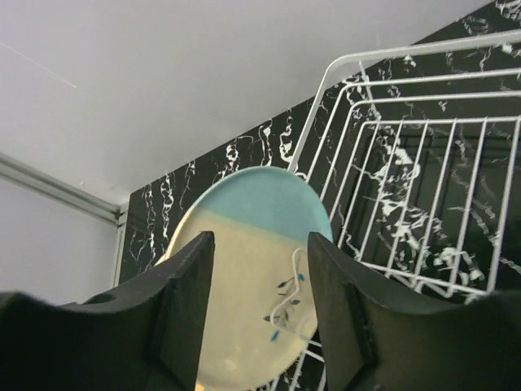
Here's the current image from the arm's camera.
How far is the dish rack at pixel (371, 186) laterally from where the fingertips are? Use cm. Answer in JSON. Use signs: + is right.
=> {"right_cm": 14.0}
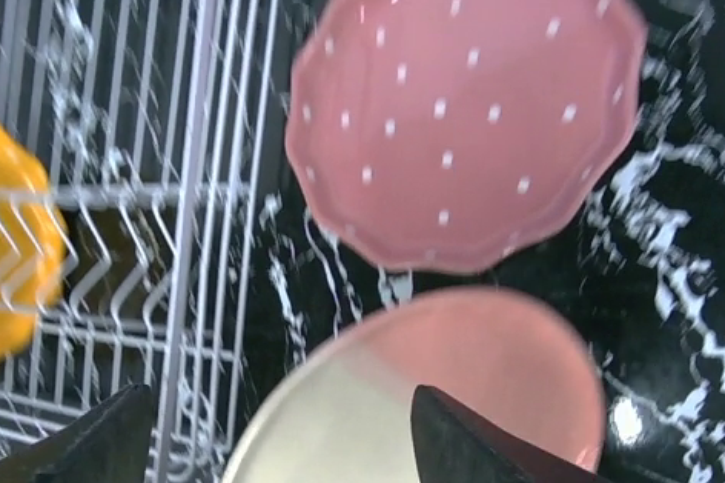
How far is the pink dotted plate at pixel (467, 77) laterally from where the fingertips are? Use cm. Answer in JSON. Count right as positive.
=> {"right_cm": 10.6}
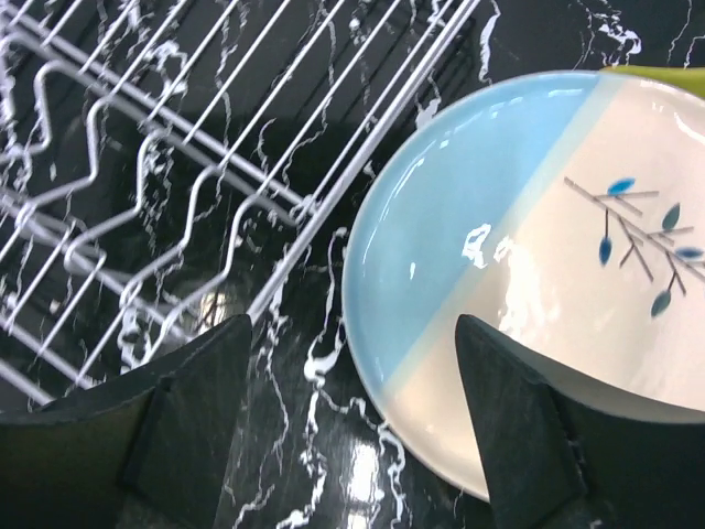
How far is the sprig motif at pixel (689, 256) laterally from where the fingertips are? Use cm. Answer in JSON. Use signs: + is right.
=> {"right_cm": 15.4}
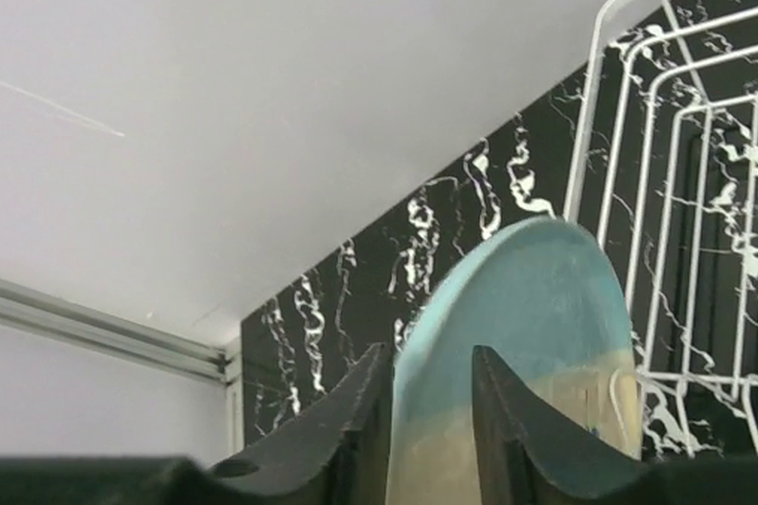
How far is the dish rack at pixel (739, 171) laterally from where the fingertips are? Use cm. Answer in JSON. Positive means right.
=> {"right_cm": 20.1}
